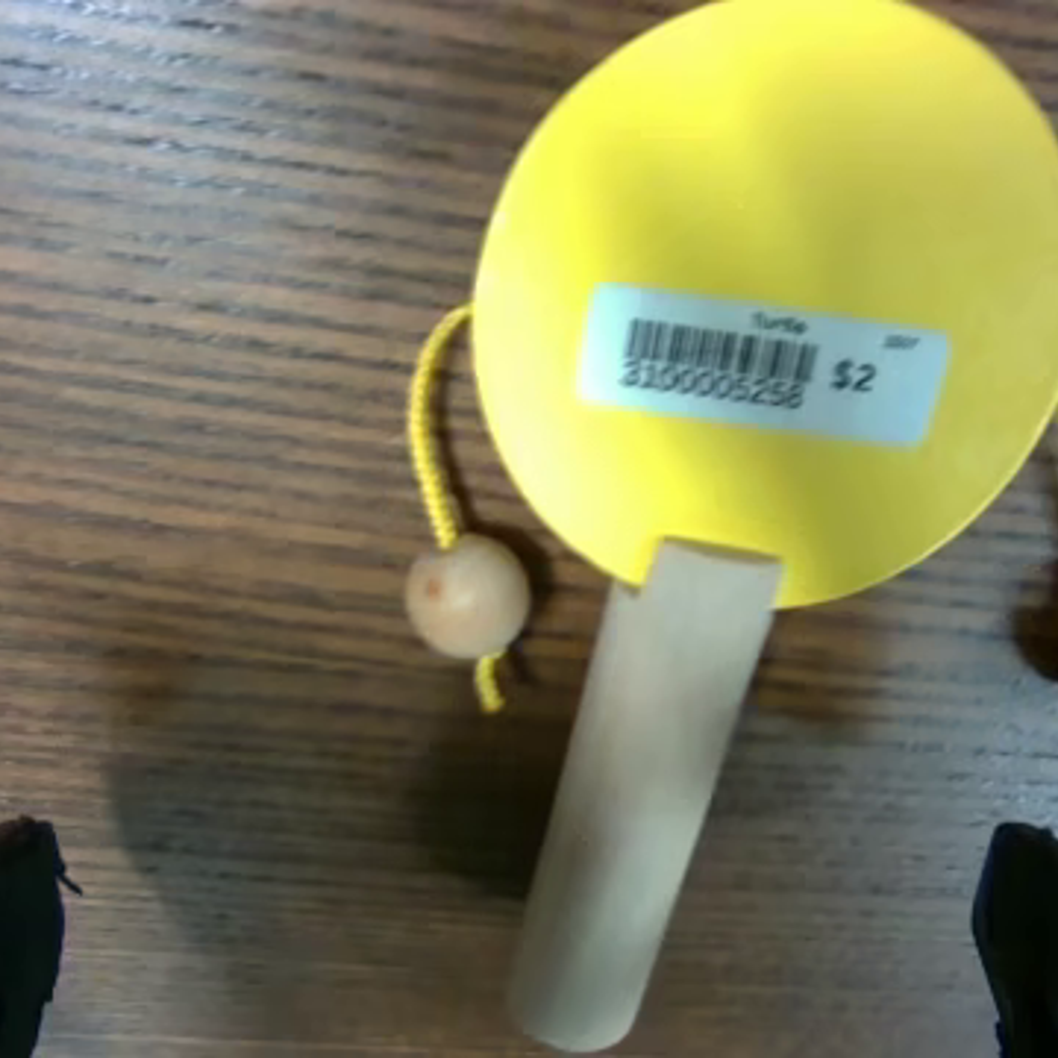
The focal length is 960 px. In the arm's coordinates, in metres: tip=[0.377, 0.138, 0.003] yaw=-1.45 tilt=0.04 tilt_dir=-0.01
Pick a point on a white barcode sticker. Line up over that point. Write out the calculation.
White barcode sticker: pixel (703, 357)
Where the gripper would land: (517, 777)
Gap right in the picture ~ 0.015 m
Gap up in the picture ~ 0.051 m
Picture right, in the arm's axes = (cos(yaw), sin(yaw)) = (cos(-1.45), sin(-1.45)) = (0.121, -0.993)
Picture up, in the arm's axes = (-sin(yaw), cos(yaw)) = (0.993, 0.121)
Move = gap right * picture right + gap up * picture up = 0.015 * (0.121, -0.993) + 0.051 * (0.993, 0.121) = (0.052, -0.009) m
Goal = tip + move = (0.377, 0.138) + (0.052, -0.009) = (0.429, 0.129) m
Length of the move = sqrt(0.052**2 + (-0.009)**2) = 0.053 m
Lined up already (within 0.02 m)? 0.053 >= 0.02, so no
